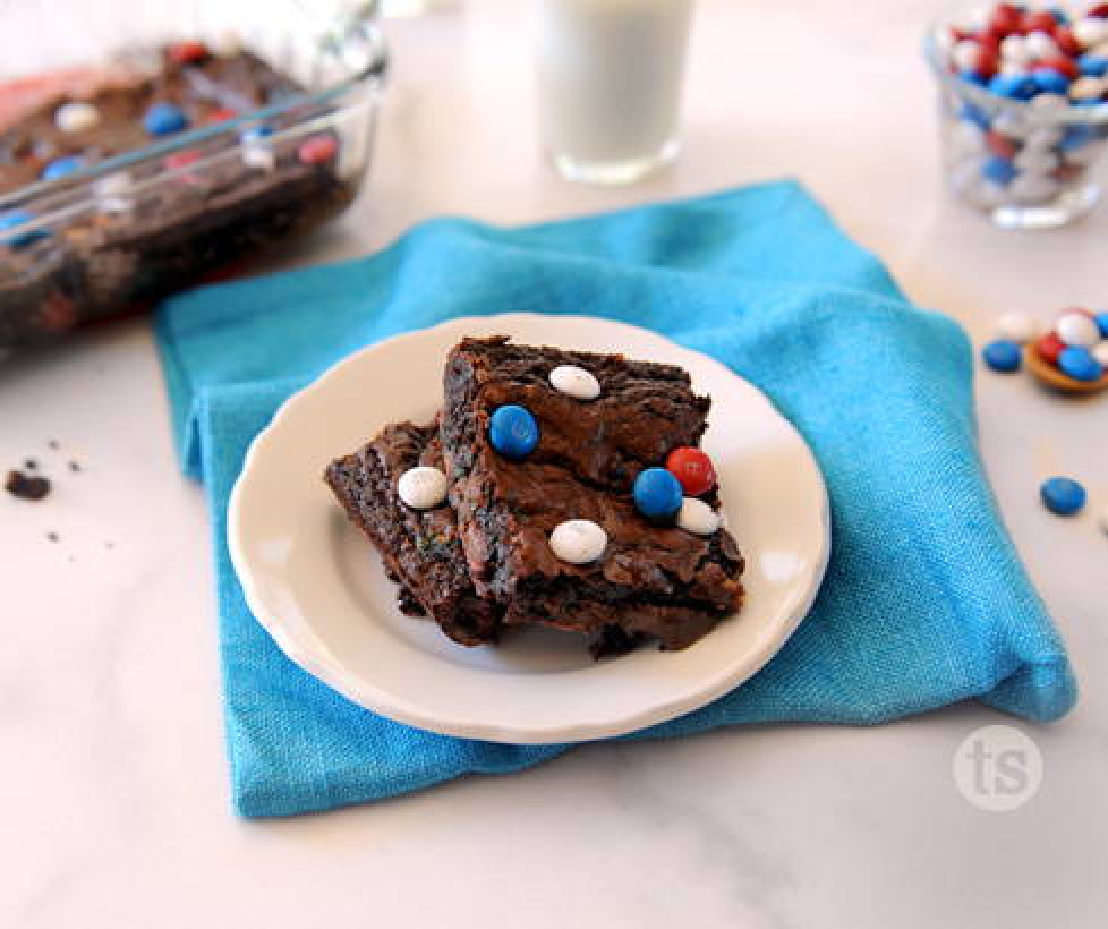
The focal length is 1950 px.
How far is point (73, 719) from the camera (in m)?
0.510
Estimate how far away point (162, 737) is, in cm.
50.3
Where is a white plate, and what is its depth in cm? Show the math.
Location: (529, 665)
Edges: (229, 542), (823, 565)
Span in the image = √((823 - 229)² + (565 - 542)²) = 594 px
Actual span ≈ 15.5 cm
Distance from the camera = focal length · actual span / span in the image = 1950 · 15.5 / 594 = 50.9 cm
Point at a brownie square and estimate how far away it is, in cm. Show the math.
Location: (581, 488)
Edges: (467, 341), (687, 644)
Span in the image = √((687 - 467)² + (644 - 341)²) = 374 px
Actual span ≈ 9.6 cm
Distance from the camera = focal length · actual span / span in the image = 1950 · 9.6 / 374 = 50.1 cm
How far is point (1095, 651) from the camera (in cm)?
52.3
